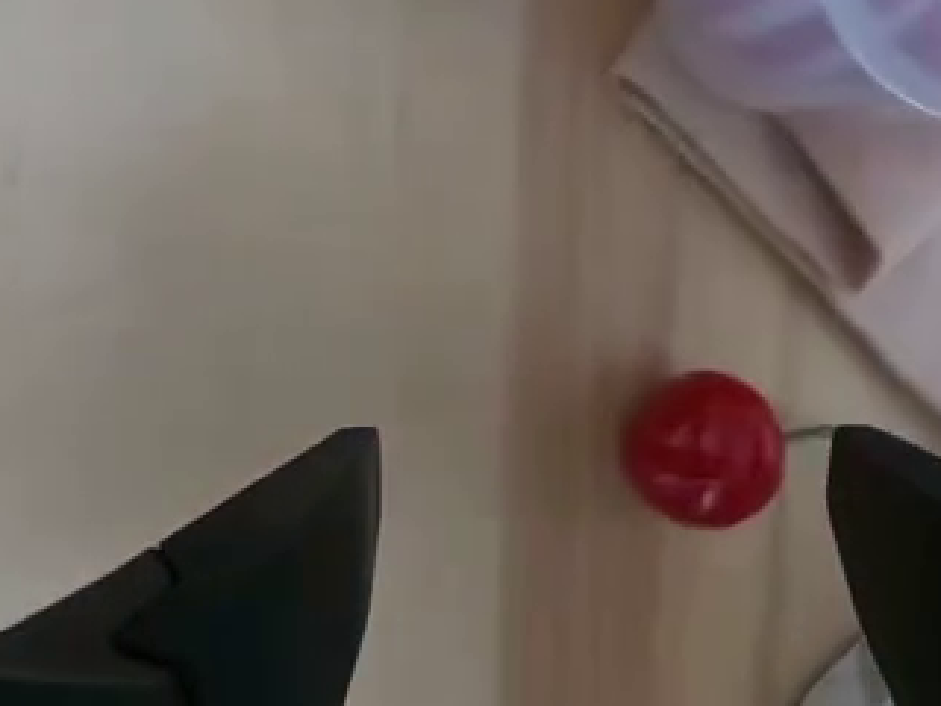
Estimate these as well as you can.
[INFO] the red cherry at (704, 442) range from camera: 13.6cm.
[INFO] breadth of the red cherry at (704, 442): 2.3cm.
